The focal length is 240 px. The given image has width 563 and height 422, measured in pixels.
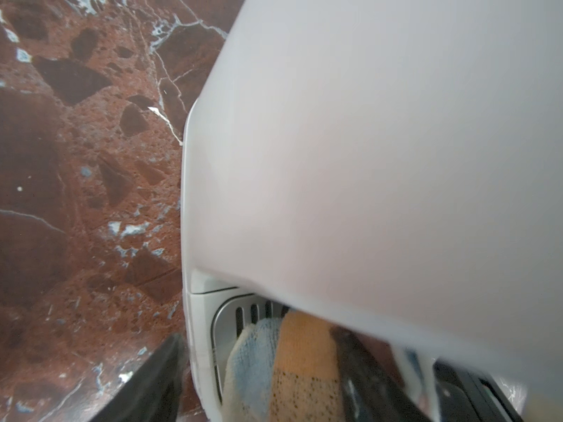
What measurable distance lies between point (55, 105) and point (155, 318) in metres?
0.117

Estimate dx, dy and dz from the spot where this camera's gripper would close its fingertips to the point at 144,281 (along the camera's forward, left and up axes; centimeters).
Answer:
(3.0, 6.7, 1.3)

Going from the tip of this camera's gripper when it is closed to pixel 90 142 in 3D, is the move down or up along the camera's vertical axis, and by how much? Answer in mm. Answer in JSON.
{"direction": "up", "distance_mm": 84}

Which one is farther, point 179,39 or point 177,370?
point 179,39

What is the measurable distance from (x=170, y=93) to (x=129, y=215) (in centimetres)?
7.5

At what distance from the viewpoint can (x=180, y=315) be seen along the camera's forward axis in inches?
5.24

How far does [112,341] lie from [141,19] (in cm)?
17.4

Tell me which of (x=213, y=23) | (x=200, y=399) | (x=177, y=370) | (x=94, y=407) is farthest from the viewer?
(x=213, y=23)

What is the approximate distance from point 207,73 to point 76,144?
0.090 m

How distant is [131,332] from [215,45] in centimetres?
17.8

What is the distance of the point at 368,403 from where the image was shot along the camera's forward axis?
7.0cm

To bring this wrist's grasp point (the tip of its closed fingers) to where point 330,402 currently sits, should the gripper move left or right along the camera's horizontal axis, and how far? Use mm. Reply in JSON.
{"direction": "right", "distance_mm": 24}

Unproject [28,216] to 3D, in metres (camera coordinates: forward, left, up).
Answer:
(0.101, 0.120, -0.002)

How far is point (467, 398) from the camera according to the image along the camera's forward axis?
0.402 ft

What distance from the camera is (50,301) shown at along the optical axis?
0.337 feet

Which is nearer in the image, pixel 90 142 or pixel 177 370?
pixel 177 370

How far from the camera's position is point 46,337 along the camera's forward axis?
101 millimetres

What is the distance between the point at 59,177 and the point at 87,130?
0.027m

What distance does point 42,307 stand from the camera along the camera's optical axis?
101 millimetres

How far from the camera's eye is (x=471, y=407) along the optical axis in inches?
4.68

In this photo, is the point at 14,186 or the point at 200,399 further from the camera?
the point at 200,399

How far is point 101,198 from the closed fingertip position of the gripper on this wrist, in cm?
10.6

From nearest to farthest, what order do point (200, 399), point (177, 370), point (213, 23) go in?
point (177, 370)
point (200, 399)
point (213, 23)

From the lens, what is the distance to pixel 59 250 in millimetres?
106

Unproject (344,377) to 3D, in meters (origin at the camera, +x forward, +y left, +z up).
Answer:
(0.084, -0.021, -0.053)

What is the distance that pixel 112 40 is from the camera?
127 mm

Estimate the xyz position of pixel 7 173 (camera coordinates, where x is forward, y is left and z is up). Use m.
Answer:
(0.099, 0.128, 0.016)
